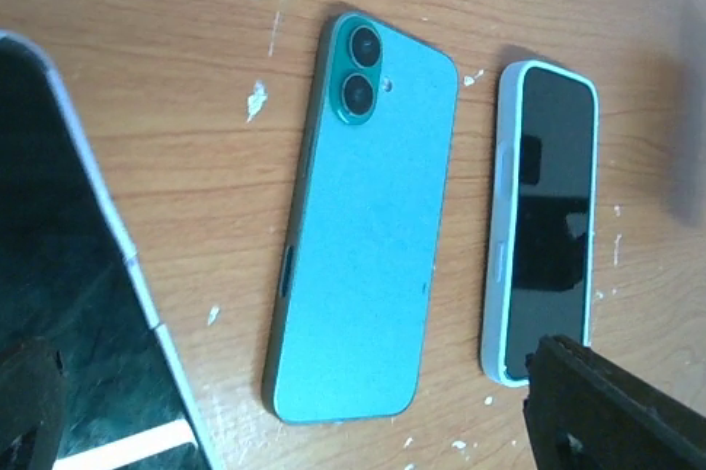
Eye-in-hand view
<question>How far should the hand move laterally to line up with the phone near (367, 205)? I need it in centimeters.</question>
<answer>Lining my fingers up with the phone near (367, 205) takes a sideways move of 2.7cm right.</answer>
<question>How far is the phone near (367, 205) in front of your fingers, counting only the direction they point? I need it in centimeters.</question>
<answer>Along where the gripper points, the separation between its tips and the phone near (367, 205) is 11.3cm.</answer>
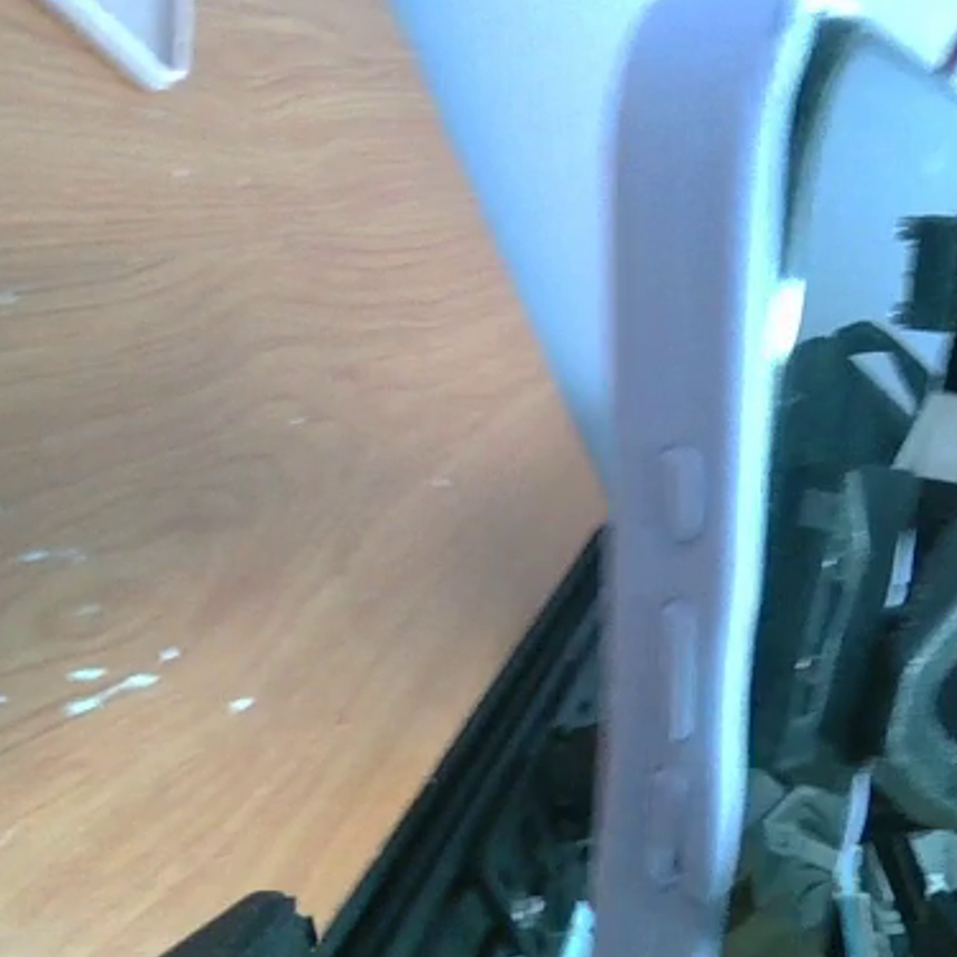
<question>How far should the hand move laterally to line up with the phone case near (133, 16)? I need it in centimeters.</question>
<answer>Lining my fingers up with the phone case near (133, 16) takes a sideways move of 18.4cm left.</answer>
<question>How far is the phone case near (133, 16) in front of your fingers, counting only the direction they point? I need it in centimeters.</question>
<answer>Along where the gripper points, the separation between its tips and the phone case near (133, 16) is 36.2cm.</answer>
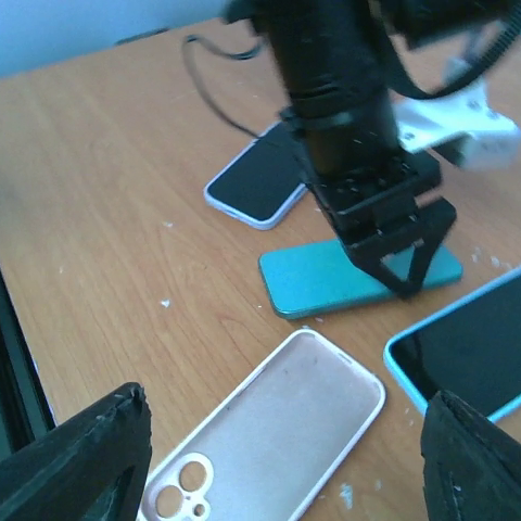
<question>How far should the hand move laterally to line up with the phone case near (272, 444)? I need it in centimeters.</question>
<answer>Lining my fingers up with the phone case near (272, 444) takes a sideways move of 0.9cm left.</answer>
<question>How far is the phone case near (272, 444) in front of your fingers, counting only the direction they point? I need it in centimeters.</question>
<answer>Along where the gripper points, the separation between its tips and the phone case near (272, 444) is 10.5cm.</answer>
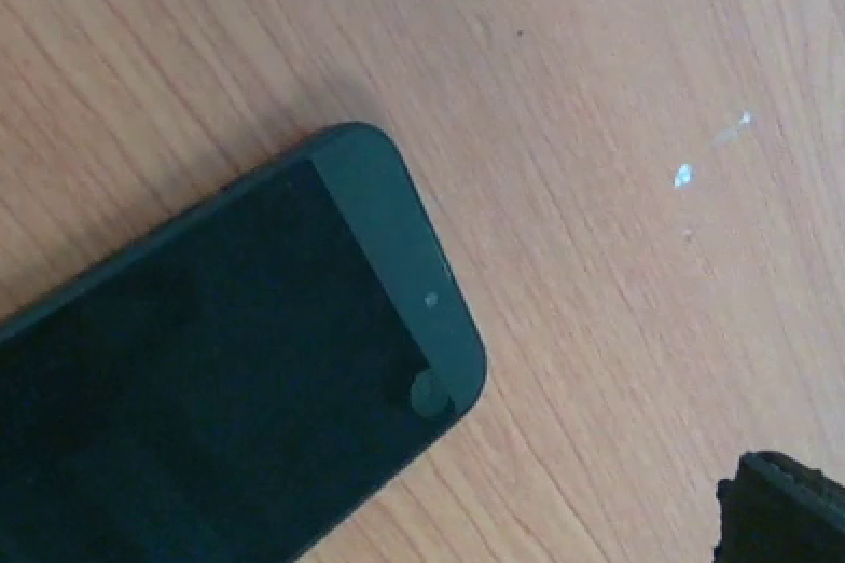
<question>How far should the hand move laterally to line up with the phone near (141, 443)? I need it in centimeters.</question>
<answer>Lining my fingers up with the phone takes a sideways move of 3.2cm left.</answer>
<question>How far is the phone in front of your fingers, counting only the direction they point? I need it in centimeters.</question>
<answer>Along where the gripper points, the separation between its tips and the phone is 4.5cm.</answer>
